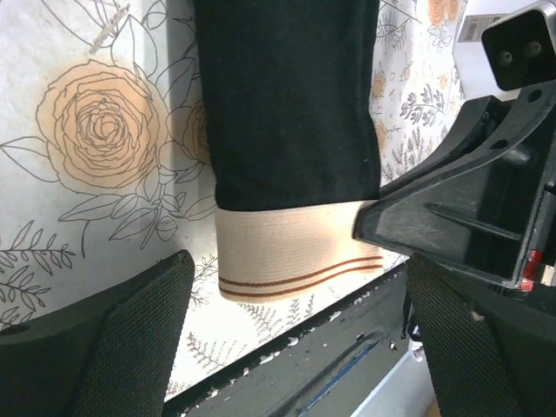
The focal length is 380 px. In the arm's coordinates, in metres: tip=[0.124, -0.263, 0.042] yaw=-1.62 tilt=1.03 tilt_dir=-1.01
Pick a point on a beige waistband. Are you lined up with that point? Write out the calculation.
Beige waistband: pixel (287, 249)
Where the gripper would land if it went straight down: (301, 259)
Offset right in the picture ≈ -0.006 m
Offset up in the picture ≈ 0.006 m
Picture right, in the arm's axes = (cos(yaw), sin(yaw)) = (cos(-1.62), sin(-1.62)) = (-0.049, -0.999)
Picture up, in the arm's axes = (-sin(yaw), cos(yaw)) = (0.999, -0.049)
Move = offset right × picture right + offset up × picture up = -0.006 × (-0.049, -0.999) + 0.006 × (0.999, -0.049) = (0.006, 0.006) m
Goal = tip + move = (0.124, -0.263) + (0.006, 0.006) = (0.130, -0.257) m
Length of the move = √(0.006² + 0.006²) = 0.008 m
Lined up (within 0.02 m)? 0.008 < 0.02, so yes
